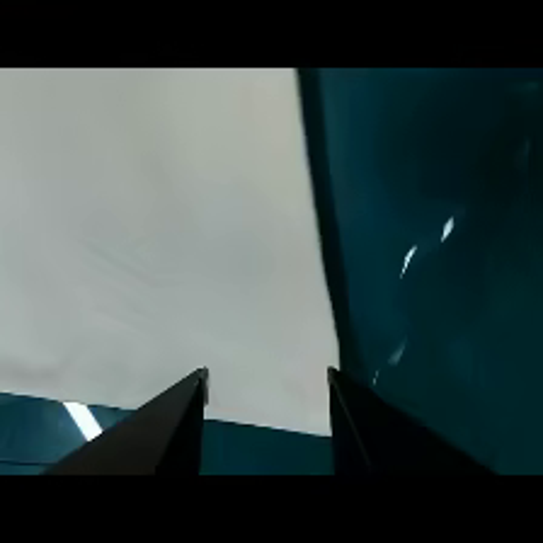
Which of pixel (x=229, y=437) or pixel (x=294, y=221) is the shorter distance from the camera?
pixel (x=294, y=221)

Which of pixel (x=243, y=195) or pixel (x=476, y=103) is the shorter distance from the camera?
pixel (x=476, y=103)

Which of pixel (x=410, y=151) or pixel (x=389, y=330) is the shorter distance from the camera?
pixel (x=410, y=151)

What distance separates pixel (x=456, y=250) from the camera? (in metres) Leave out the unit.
0.224

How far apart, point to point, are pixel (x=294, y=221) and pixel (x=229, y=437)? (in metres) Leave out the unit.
0.147

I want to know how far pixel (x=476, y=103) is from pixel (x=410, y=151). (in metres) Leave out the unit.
0.026

